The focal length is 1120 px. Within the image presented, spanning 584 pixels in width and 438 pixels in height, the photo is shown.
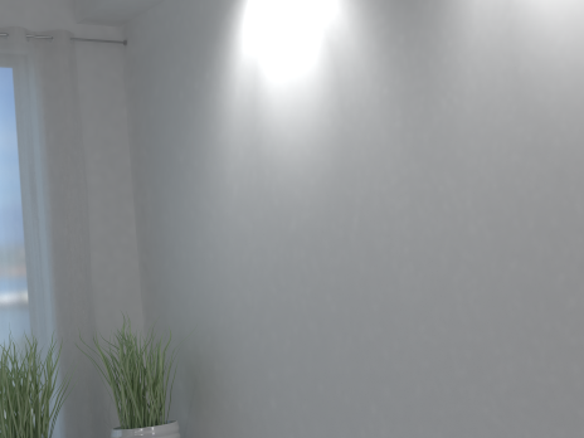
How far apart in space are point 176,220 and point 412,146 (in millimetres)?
2290

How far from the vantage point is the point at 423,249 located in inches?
197

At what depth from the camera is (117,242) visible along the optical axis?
7325mm

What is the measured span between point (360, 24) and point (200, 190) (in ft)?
5.81

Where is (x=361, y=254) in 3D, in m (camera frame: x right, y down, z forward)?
(0.34, 0.17, 5.38)

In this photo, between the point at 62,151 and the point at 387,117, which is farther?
the point at 62,151

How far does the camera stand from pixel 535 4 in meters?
4.37

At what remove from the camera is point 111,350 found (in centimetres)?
721

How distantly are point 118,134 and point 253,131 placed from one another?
155 centimetres

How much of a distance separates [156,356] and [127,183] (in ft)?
4.12

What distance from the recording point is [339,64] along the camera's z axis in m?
5.49

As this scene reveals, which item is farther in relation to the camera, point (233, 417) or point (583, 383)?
point (233, 417)

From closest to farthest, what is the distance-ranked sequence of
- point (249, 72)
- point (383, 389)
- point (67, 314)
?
point (383, 389), point (249, 72), point (67, 314)

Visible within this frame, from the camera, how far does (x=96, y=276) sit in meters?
7.22

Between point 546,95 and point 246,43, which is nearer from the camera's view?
point 546,95

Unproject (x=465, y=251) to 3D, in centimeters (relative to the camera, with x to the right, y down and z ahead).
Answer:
(75, 14, 477)

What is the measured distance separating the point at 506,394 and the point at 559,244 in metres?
0.70

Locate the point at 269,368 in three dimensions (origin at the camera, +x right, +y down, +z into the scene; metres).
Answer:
(-0.11, 0.80, 6.11)

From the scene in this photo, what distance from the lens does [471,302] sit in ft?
15.6

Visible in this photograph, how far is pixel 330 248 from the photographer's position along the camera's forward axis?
18.4ft

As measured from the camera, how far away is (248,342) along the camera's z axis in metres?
6.28

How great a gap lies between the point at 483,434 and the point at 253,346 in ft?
6.05

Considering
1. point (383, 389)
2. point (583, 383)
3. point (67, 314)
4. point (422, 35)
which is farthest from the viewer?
point (67, 314)
